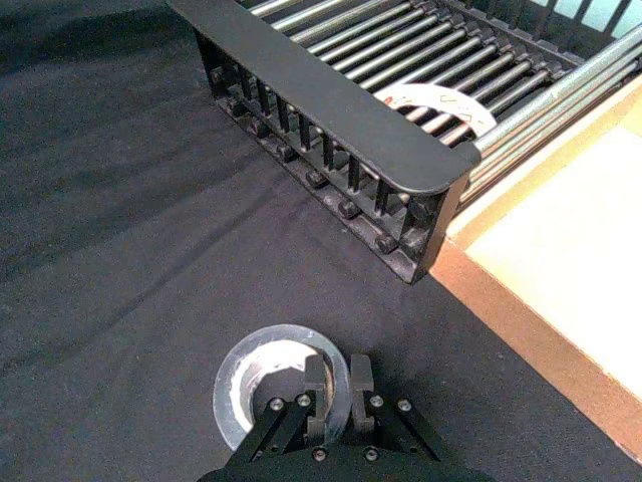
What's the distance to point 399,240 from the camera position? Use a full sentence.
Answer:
The picture puts point 399,240 at a depth of 8.1 in.
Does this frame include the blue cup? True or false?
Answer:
False.
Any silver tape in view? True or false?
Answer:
True.
